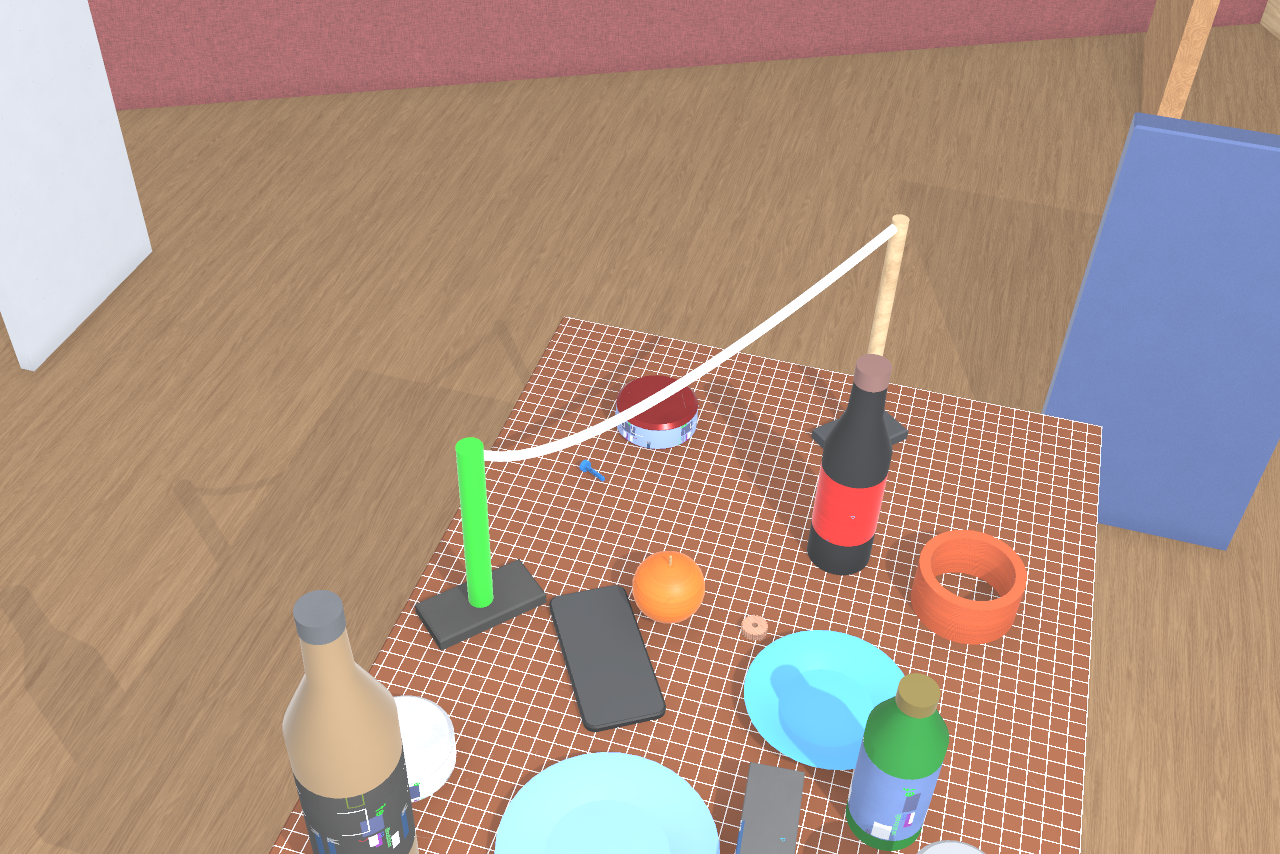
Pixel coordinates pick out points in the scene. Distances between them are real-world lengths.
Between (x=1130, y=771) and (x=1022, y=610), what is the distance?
110.0 cm

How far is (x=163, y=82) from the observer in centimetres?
358.5

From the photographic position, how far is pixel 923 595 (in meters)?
1.206

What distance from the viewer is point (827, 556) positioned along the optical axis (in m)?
1.251

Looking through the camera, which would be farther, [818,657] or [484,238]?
[484,238]

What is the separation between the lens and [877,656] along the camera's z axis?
3.841 ft

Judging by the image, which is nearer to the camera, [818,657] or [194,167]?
[818,657]

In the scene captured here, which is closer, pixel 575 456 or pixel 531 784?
pixel 531 784

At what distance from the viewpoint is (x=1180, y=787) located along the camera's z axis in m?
2.149

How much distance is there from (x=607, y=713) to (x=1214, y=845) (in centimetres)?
137.5

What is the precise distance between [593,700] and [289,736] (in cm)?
31.8

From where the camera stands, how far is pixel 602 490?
4.380 ft

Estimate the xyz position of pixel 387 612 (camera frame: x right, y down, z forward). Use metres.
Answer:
(-0.444, 0.326, 2.364)

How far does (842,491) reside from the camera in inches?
46.89

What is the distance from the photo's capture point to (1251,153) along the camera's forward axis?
2.024 metres

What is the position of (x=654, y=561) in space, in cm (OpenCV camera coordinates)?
(1.3, 11.9, 119.0)

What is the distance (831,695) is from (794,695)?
0.105 ft
